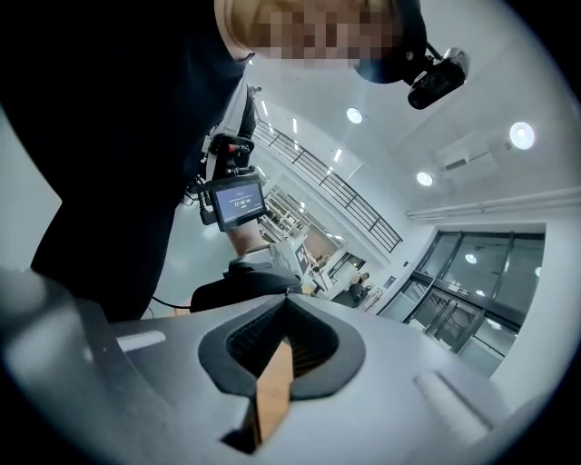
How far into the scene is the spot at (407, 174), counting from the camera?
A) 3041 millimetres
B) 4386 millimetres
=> A)
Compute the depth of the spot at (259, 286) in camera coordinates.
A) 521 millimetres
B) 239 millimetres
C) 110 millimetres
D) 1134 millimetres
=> C)
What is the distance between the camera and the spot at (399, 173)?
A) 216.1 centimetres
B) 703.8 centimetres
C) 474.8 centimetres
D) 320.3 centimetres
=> D)
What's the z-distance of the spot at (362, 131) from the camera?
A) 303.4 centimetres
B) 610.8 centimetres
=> A)
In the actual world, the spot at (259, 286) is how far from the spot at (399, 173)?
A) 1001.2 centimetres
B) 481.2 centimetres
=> B)
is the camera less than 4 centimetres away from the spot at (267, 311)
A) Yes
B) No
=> B)
